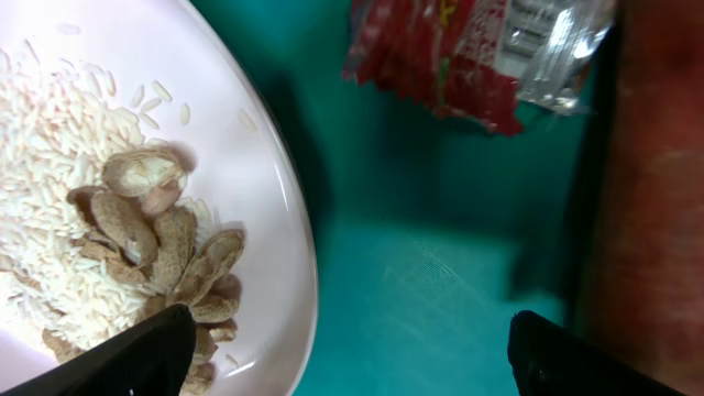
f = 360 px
**Question:** Which direction, left or right, aligns the end effector with the large plate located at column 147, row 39?
**Answer:** left

**Question:** what's the forward distance to the large plate from the fingertips along the approach axis
[m]
**Answer:** approximately 0.033m

**Question:** Vertical offset of the large plate w.r.t. gripper axis, tool frame. [m]
**Answer:** up: 0.069m

